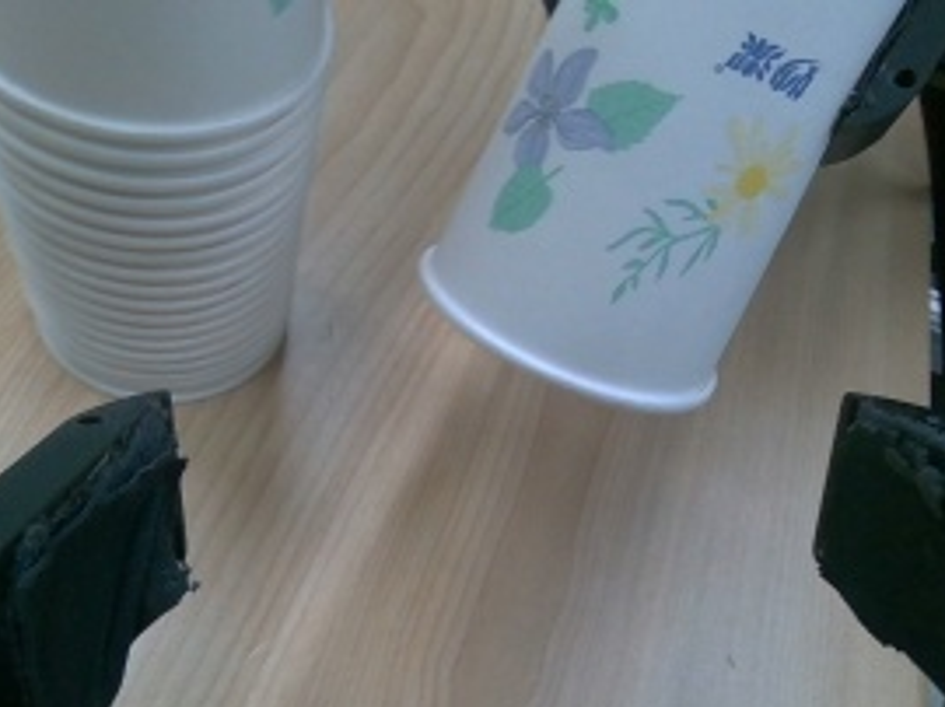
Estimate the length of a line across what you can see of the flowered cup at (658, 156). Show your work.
Real size ≈ 5.2 cm
Edge pixels: (519, 88), (786, 219)
Size in the image = √((786 - 519)² + (219 - 88)²) = 297 px
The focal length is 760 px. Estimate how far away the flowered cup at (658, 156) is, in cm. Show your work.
Distance = focal length × real size / size in the image = 760 × 5.2 / 297 = 13.3 cm
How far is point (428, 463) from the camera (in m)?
0.221
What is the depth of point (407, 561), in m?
0.206
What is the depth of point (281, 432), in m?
0.215
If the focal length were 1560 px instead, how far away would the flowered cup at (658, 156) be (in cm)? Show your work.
Distance = focal length × real size / size in the image = 1560 × 5.2 / 297 = 27.3 cm
